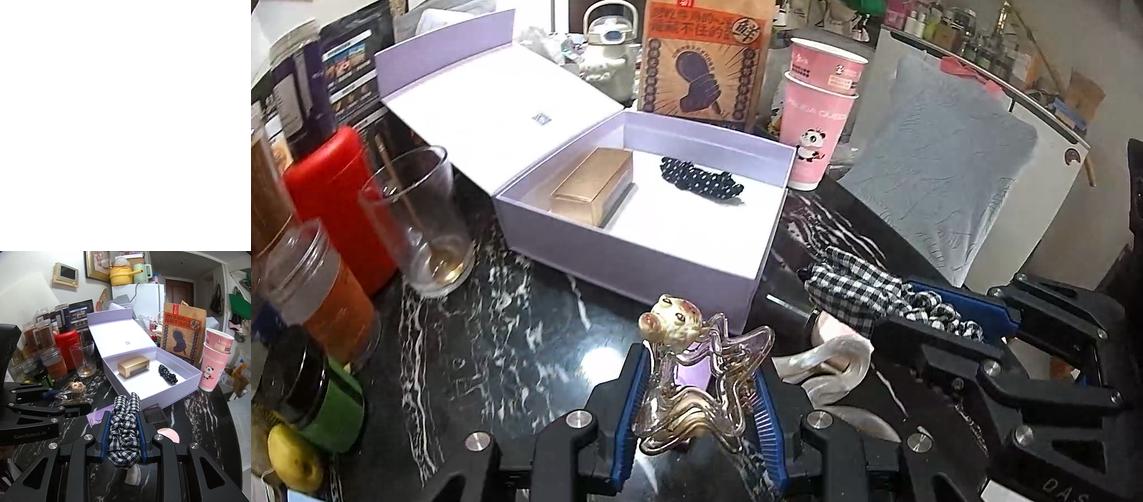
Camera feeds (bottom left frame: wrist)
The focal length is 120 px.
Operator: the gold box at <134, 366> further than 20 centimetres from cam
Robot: yes
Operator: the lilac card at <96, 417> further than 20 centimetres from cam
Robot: yes
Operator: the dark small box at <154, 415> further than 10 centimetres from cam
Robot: yes
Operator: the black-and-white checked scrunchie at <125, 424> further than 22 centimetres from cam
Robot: no
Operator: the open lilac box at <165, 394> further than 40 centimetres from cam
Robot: no
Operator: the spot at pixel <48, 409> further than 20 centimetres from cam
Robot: no
